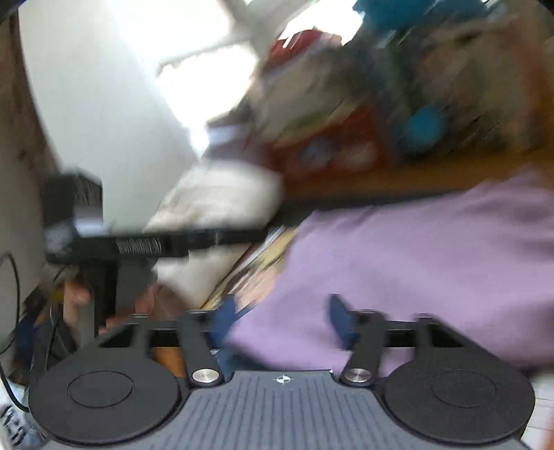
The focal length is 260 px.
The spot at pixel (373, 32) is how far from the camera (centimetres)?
35.6 centimetres
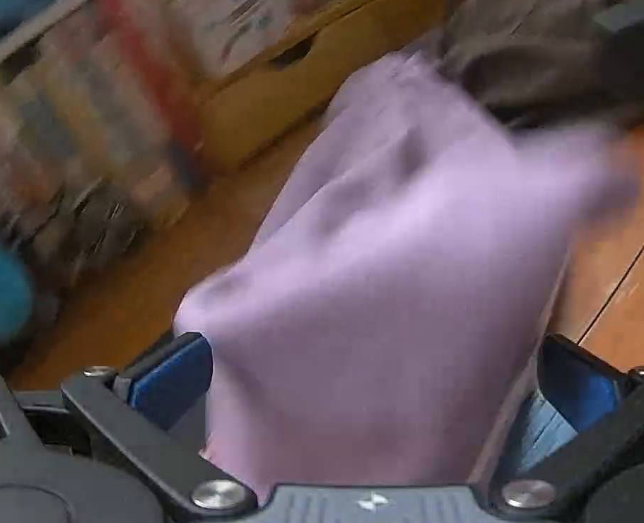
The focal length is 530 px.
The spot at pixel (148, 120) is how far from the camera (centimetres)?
49.9 centimetres
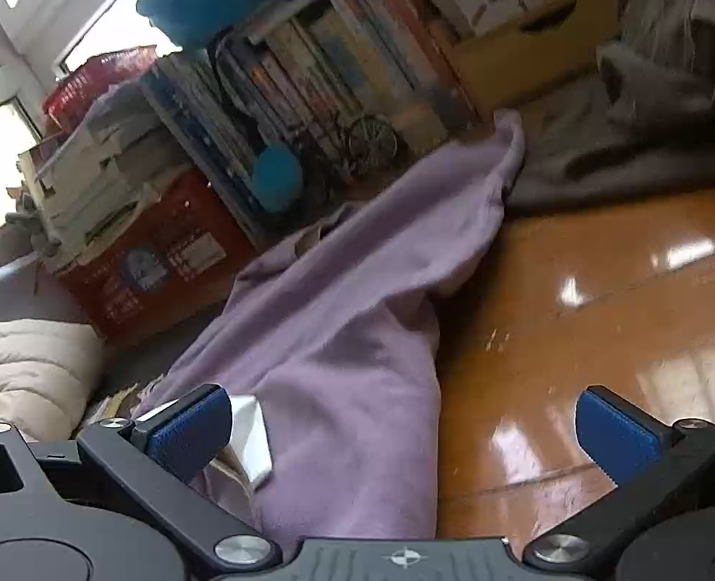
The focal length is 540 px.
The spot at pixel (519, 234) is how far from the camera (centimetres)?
33.6 centimetres
